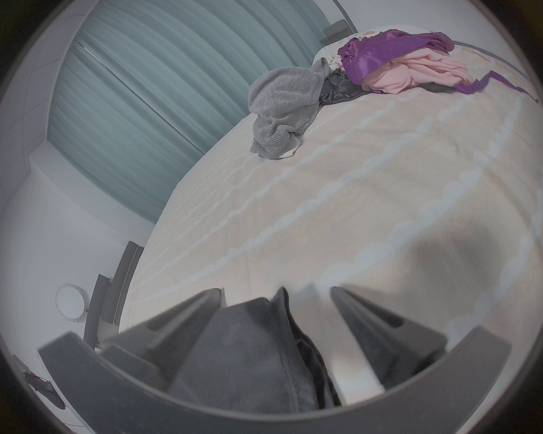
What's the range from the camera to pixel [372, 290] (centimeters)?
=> around 8.1 centimeters
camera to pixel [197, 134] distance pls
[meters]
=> around 1.243 meters
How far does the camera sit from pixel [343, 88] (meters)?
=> around 0.226 meters
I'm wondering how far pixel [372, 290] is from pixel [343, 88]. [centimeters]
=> around 35.5 centimeters
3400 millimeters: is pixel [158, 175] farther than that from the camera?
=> nope
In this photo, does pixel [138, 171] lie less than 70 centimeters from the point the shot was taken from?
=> nope
